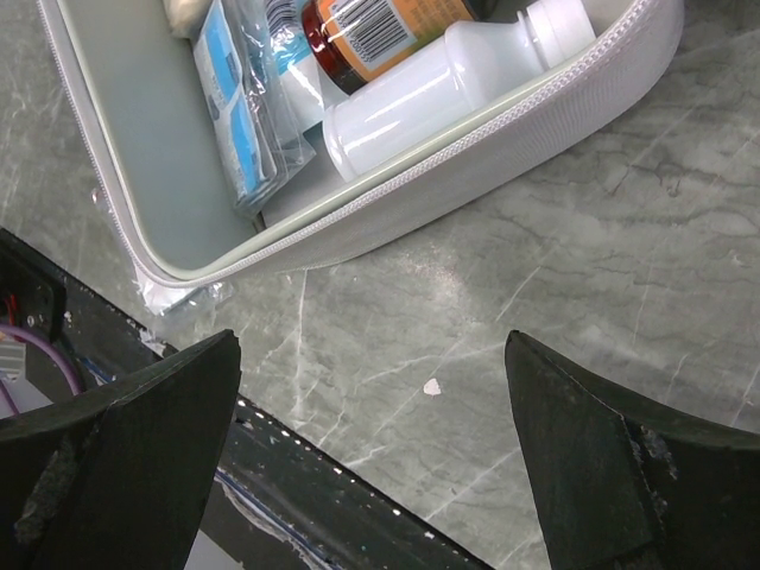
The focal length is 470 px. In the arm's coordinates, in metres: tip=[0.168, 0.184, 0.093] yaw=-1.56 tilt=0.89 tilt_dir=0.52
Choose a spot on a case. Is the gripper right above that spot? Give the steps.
Case: at (131, 77)
Going straight down, the gripper lands at: (470, 302)
Gap right in the picture: about -0.149 m
Gap up in the picture: about 0.107 m
Picture right, in the arm's axes = (cos(yaw), sin(yaw)) = (cos(-1.56), sin(-1.56)) = (0.011, -1.000)
Picture up, in the arm's axes = (-sin(yaw), cos(yaw)) = (1.000, 0.011)
Move = gap right * picture right + gap up * picture up = -0.149 * (0.011, -1.000) + 0.107 * (1.000, 0.011) = (0.105, 0.150) m
New position = tip + move = (0.168, 0.184) + (0.105, 0.150) = (0.273, 0.334) m
Distance to move = sqrt(0.105^2 + 0.150^2) = 0.183 m
Lined up (within 0.02 m)? 0.183 >= 0.02, so no
